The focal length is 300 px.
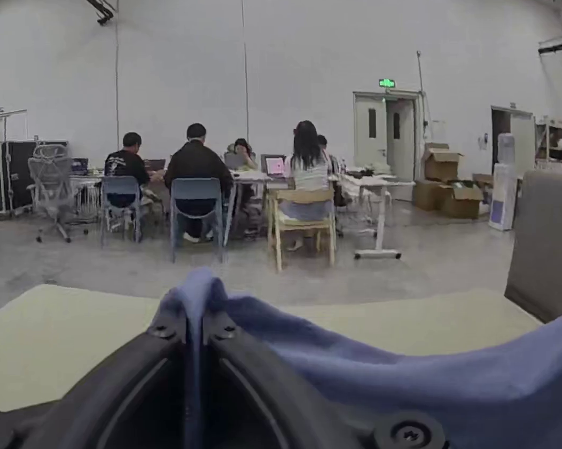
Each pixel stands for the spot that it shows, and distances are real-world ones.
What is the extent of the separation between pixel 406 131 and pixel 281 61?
9.969 feet

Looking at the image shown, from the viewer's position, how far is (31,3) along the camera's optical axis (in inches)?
155.04

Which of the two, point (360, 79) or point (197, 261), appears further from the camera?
point (360, 79)

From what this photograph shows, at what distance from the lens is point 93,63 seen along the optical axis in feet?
15.30

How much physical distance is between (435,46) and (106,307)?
7.39 meters

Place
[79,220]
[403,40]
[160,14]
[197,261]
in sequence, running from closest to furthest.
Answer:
1. [197,261]
2. [79,220]
3. [160,14]
4. [403,40]

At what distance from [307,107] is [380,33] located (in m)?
2.30

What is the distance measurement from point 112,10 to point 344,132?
17.254 ft

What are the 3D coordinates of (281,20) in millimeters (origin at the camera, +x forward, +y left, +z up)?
(5001, -235, 3859)

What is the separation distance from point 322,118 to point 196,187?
3.73 metres

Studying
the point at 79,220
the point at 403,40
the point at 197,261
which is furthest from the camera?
the point at 403,40

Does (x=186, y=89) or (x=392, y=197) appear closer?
(x=186, y=89)

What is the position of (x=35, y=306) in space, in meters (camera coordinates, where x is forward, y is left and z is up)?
(0.854, 0.880, -0.349)

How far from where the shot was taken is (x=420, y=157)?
603.2cm

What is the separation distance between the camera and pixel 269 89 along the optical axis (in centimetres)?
530.0

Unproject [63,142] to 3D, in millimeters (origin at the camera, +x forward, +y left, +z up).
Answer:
(4970, 4451, 1652)

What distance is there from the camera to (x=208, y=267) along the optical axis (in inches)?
106.43

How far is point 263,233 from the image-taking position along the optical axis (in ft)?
12.77

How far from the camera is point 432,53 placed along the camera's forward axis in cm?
553.1

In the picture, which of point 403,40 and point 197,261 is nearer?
point 197,261

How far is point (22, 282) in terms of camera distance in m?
1.82

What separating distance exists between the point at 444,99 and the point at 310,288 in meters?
5.73

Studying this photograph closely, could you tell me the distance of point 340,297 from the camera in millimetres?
2254
